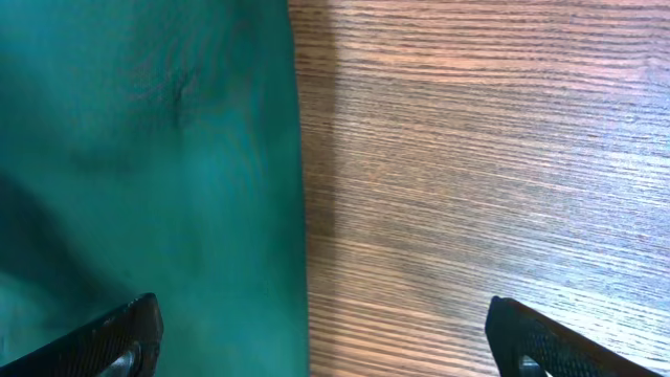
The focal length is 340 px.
**Need depth of pixel <410, 288> from the camera. Tell me briefly.**
Looks like 18.0 centimeters.

**Need depth of pixel <263, 251> from the camera. Tell me briefly.**
Looks like 17.9 centimeters.

**Need depth of pixel <536, 320> from the camera. Tell me briefly.**
Looks like 7.5 centimeters.

